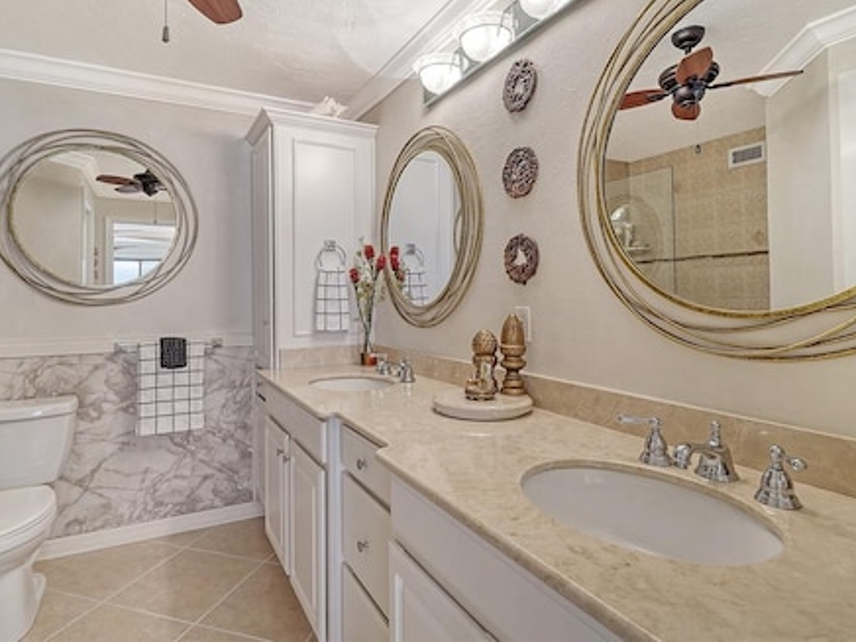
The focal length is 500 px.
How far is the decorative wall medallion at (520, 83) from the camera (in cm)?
172.1
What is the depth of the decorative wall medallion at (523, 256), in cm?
170.4
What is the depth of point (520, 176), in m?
1.708
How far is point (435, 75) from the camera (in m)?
2.064
